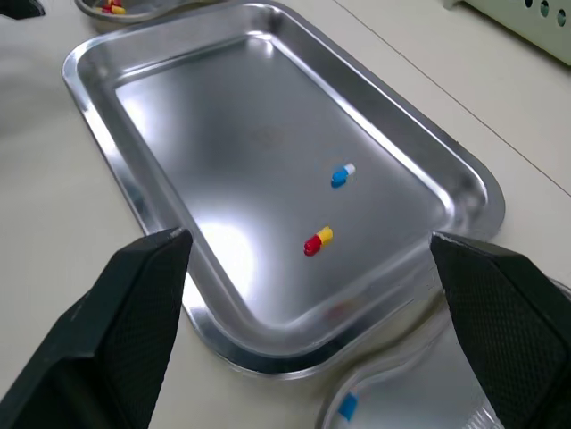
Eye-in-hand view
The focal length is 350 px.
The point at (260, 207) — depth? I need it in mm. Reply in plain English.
The z-distance from the camera to the point at (260, 207) is 238 mm.
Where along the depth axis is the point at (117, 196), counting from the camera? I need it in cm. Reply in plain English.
The point at (117, 196) has a depth from the camera of 23.6 cm.
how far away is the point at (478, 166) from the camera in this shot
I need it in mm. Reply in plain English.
Relative to the camera, the point at (478, 166) sits at a depth of 239 mm.
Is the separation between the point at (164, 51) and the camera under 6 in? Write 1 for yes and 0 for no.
0
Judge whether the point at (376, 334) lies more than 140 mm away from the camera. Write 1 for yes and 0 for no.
1
